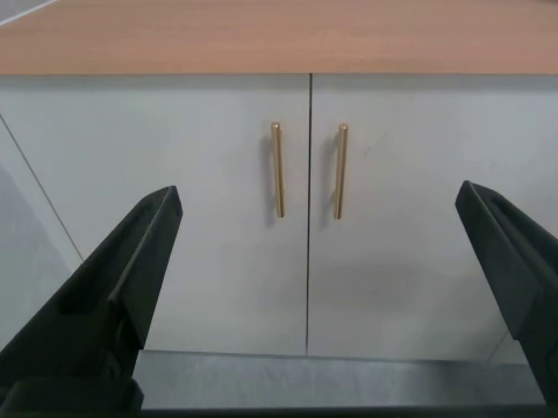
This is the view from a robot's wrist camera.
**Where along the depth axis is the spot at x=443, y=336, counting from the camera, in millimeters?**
It's about 786 mm away.

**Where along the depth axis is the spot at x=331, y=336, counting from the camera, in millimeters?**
It's about 813 mm away.

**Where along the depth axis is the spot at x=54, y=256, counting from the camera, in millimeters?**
It's about 672 mm away.

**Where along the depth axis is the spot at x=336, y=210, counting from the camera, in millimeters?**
It's about 544 mm away.

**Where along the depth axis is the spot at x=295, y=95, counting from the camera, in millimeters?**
It's about 448 mm away.

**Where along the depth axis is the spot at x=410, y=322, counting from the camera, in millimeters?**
It's about 760 mm away.

